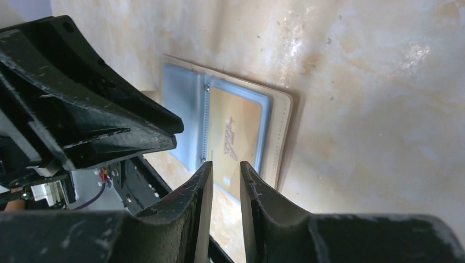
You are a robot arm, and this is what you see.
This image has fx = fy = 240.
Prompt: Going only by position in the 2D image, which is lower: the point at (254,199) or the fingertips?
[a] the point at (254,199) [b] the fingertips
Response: a

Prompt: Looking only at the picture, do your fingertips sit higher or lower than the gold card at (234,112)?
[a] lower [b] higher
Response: a

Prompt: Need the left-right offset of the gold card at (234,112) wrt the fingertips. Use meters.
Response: right: 0.006 m

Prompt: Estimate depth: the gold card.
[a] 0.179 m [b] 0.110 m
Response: a

